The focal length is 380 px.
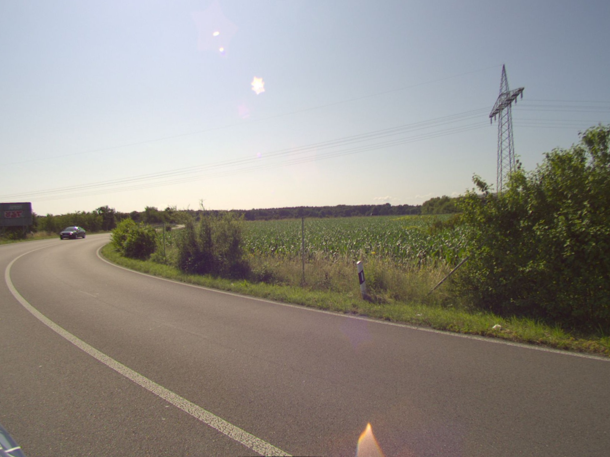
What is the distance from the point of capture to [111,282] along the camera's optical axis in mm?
11953

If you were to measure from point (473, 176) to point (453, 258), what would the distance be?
19.0 feet

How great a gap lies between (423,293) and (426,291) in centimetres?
25

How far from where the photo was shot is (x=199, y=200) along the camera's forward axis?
47.1 feet

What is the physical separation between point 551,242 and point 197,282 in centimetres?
909

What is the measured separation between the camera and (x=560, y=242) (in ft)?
20.8

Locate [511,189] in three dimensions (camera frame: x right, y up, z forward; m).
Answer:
(3.85, 0.71, 7.37)

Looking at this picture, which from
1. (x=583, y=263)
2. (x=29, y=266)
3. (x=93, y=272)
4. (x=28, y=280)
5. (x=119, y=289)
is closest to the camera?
(x=583, y=263)

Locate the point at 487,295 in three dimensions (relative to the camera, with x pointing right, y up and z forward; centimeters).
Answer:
(346, -124, 747)

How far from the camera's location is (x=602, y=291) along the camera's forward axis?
6.29 meters

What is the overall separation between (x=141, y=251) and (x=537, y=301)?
19031 millimetres

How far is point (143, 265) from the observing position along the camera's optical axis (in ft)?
54.9

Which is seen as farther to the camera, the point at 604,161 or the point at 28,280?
the point at 28,280

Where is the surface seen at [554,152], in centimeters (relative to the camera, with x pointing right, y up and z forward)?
(445, 132, 707)

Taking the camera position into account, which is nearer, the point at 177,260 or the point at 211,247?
the point at 211,247

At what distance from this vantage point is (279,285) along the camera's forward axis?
10910mm

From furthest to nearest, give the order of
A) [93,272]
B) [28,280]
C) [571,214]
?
1. [93,272]
2. [28,280]
3. [571,214]

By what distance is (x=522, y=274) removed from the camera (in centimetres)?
687

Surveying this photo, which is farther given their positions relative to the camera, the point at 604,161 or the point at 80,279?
the point at 80,279

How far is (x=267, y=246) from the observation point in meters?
16.4

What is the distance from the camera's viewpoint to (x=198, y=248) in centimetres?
1410

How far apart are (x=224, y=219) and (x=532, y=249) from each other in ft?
32.6

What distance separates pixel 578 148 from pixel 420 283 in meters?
3.73
